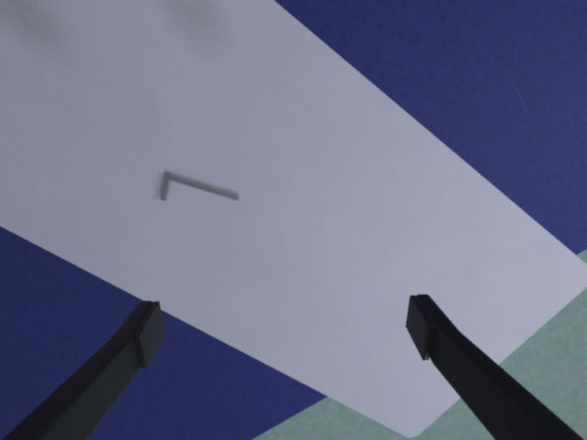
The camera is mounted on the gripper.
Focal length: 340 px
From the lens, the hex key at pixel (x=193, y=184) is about eleven inches away.
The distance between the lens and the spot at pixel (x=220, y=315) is thirteen inches.
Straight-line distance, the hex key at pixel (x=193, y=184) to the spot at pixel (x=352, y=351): nine inches.
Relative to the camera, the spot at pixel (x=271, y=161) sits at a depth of eleven inches.
